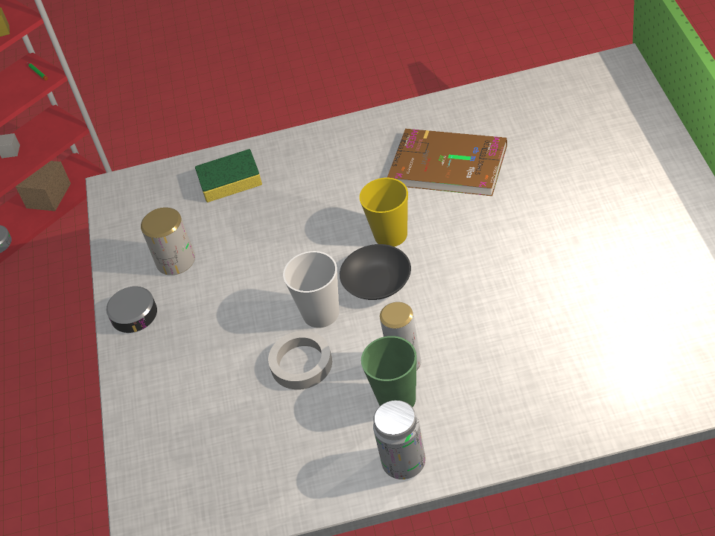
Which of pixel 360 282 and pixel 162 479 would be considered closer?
pixel 162 479

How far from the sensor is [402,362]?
6.238 ft

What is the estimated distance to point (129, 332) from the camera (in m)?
2.10

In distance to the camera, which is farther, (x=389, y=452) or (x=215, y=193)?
(x=215, y=193)

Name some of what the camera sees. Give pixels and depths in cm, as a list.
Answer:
- can (167,240): 210.8 cm
- cup (386,210): 216.3 cm

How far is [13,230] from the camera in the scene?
10.717ft

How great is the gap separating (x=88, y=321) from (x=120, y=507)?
122.1 centimetres

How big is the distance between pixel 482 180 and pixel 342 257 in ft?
0.98

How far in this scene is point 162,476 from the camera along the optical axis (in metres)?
1.90

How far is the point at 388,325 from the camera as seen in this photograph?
1.86 m

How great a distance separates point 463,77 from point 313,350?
1627 millimetres

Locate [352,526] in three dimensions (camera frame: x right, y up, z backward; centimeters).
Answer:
(-0.7, -39.3, -180.6)

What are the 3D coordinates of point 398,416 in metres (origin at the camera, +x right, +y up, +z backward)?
(0.061, -0.219, -1.755)

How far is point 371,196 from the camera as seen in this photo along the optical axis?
6.991 feet

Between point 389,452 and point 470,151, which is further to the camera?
point 470,151

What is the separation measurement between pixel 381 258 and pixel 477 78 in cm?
144.3

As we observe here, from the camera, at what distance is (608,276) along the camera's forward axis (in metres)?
2.03

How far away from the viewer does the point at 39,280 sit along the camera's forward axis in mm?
3146
